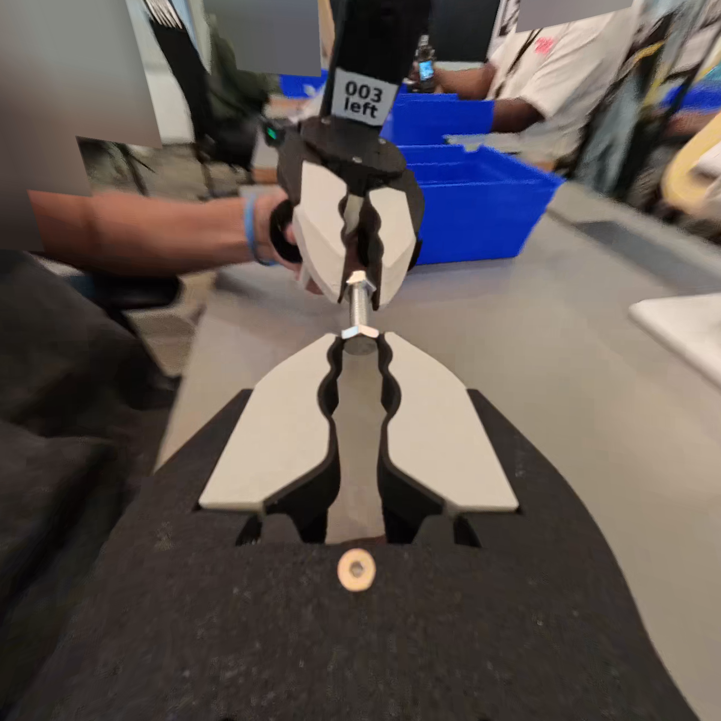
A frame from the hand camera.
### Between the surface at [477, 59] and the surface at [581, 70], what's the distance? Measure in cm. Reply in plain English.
Straight-line distance, the surface at [477, 59] to the surface at [581, 70]: 317 cm.

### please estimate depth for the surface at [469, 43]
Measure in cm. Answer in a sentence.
The z-distance from the camera to the surface at [469, 43] is 301 cm.

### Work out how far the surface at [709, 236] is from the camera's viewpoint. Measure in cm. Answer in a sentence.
The depth of the surface at [709, 236] is 189 cm.

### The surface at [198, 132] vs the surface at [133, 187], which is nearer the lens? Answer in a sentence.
Of the two, the surface at [198, 132] and the surface at [133, 187], the one nearest the camera is the surface at [198, 132].

